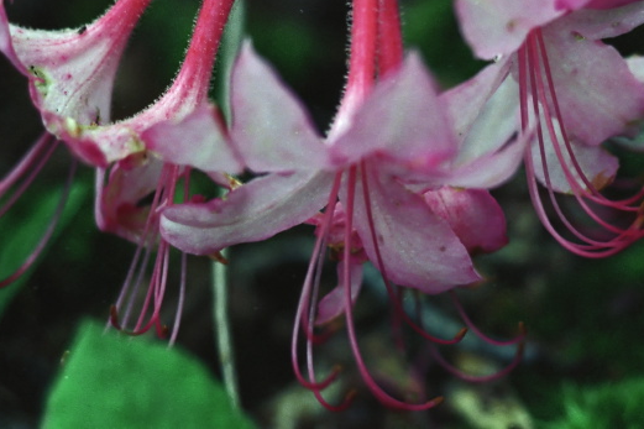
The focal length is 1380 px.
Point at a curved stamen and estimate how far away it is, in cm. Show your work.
Pixel: (350, 312)
Endpoints: (350, 171), (389, 406)
Size in the image = sqrt((389 - 350)^2 + (406 - 171)^2) = 238 px
Real size: about 2.4 cm
Depth = focal length * real size / size in the image = 1380 * 2.4 / 238 = 13.9 cm
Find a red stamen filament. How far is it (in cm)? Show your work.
Pixel: (572, 168)
Endpoints: (518, 52), (619, 250)
Size in the image = sqrt((619 - 518)^2 + (250 - 52)^2) = 222 px
Real size: about 2.4 cm
Depth = focal length * real size / size in the image = 1380 * 2.4 / 222 = 14.9 cm
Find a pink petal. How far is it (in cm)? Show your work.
Pixel: (246, 212)
Endpoints: (163, 236), (330, 186)
Size in the image = sqrt((330 - 163)^2 + (236 - 186)^2) = 174 px
Real size: about 1.8 cm
Depth = focal length * real size / size in the image = 1380 * 1.8 / 174 = 14.3 cm
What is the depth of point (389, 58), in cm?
14.1
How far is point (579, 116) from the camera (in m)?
0.153
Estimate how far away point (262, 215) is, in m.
0.141
